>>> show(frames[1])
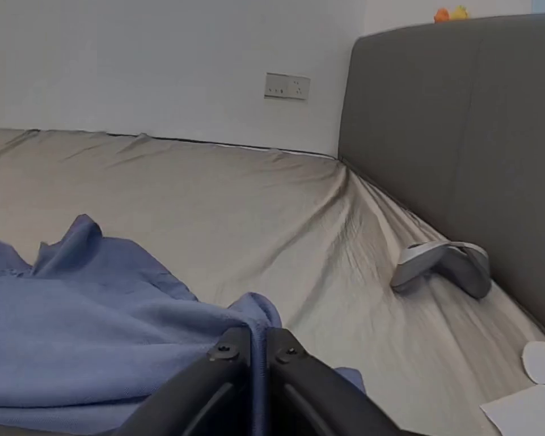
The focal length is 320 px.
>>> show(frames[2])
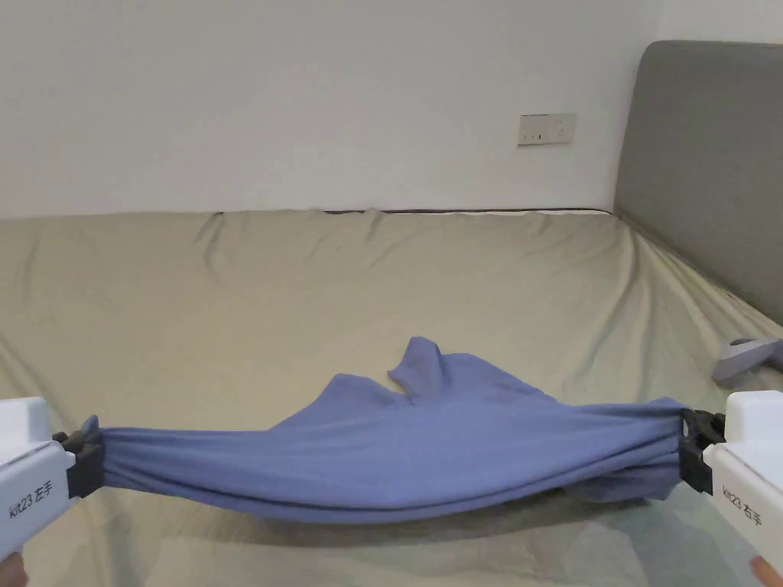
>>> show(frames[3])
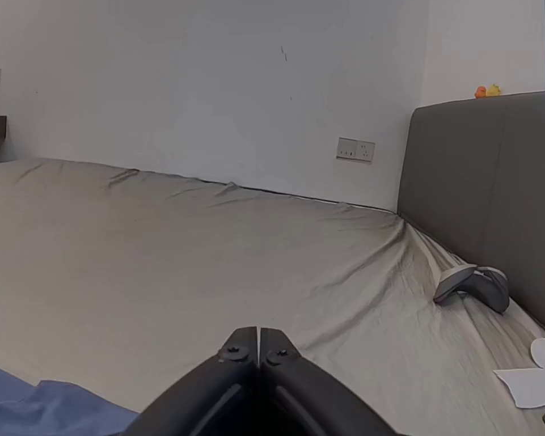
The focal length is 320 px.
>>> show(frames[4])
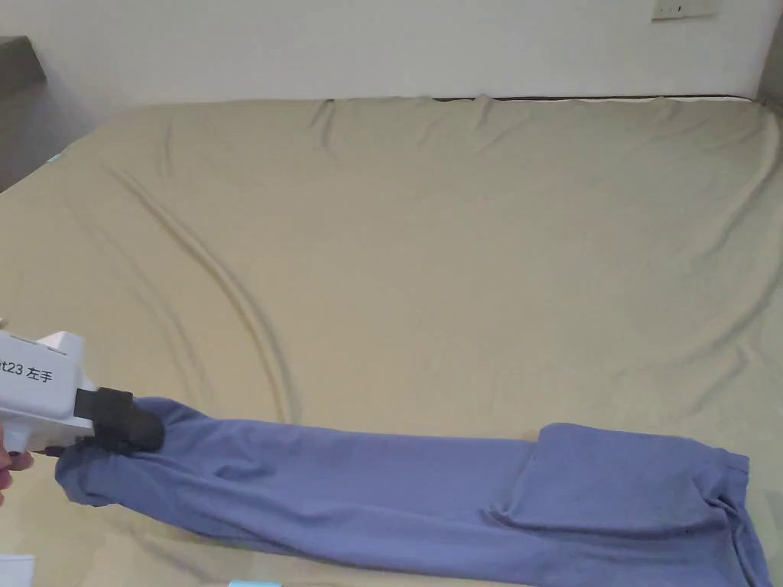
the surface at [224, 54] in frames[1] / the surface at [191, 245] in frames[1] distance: 0.878m
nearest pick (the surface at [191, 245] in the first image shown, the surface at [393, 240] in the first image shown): the surface at [191, 245] in the first image shown
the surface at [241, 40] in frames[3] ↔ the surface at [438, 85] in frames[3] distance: 0.901m
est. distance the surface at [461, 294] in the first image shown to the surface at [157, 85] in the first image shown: 1.173m
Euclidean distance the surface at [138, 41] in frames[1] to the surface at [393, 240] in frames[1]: 1.101m
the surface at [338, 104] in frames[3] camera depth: 1.385m
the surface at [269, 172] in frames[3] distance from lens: 1.476m
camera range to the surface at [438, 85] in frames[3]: 1.181m
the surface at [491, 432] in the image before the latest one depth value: 0.275m
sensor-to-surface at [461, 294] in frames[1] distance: 0.479m
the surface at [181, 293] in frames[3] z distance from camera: 0.536m
